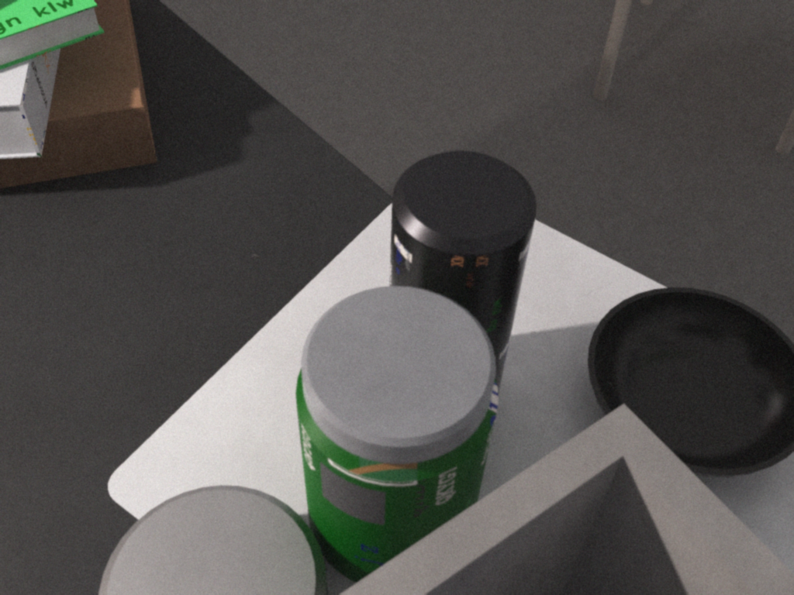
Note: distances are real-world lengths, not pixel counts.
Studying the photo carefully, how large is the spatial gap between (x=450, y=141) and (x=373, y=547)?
1557 mm

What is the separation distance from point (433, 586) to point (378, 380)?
0.071m

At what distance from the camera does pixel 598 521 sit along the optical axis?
1.053 feet

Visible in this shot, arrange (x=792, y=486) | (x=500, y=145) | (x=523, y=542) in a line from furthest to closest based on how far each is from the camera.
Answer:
1. (x=500, y=145)
2. (x=792, y=486)
3. (x=523, y=542)

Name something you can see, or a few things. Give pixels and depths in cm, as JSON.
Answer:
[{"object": "jar", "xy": [392, 421], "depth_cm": 29.2}]

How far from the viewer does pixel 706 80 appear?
1984 millimetres

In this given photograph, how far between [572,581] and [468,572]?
4.25 inches

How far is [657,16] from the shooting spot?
2.125 meters

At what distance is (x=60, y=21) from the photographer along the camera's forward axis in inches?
18.40

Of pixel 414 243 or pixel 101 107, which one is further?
pixel 101 107

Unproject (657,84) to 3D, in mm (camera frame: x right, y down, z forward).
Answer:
(555, -456, 1973)

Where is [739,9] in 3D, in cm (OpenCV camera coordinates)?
(79.6, -67.0, 215.1)

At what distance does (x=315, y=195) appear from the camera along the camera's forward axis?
0.522 m

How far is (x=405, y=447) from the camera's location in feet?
0.948

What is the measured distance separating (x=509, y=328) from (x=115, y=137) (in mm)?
262

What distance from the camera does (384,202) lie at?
52.0 cm

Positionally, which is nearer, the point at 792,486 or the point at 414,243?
the point at 414,243

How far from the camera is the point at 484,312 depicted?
352 mm
